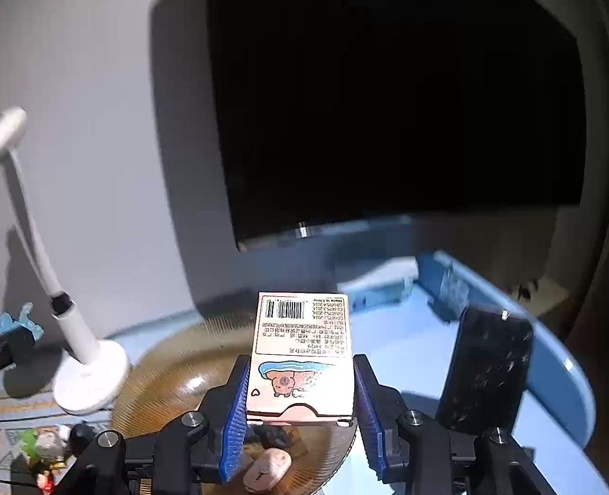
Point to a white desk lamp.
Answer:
[83, 369]

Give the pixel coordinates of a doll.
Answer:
(47,482)

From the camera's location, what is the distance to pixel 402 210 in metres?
0.39

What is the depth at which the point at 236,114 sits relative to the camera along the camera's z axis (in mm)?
286

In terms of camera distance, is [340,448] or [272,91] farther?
[272,91]

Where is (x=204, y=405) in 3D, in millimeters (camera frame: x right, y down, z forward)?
(-31, 48, 77)

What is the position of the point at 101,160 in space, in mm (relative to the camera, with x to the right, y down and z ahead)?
(-289, -138, 333)

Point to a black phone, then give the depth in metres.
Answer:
[484, 374], 0.193 metres

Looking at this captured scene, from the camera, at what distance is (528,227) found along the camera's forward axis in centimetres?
67.9

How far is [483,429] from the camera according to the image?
169 millimetres

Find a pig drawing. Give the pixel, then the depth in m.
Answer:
(284,381), 0.098 m

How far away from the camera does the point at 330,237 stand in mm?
501

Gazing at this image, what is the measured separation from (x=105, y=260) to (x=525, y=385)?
1.832 ft

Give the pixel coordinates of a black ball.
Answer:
(81, 433)

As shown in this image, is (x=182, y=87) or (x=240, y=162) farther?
(x=182, y=87)

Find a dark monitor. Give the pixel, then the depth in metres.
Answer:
(390, 96), 0.323 metres

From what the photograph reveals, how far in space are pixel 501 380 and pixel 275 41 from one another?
396 mm

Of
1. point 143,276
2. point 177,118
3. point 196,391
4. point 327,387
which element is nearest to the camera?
point 327,387

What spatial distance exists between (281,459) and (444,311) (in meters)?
0.36

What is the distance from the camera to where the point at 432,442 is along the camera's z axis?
5.8 cm

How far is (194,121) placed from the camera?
364mm

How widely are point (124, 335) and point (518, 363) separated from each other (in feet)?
1.87

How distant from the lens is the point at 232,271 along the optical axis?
47.0cm
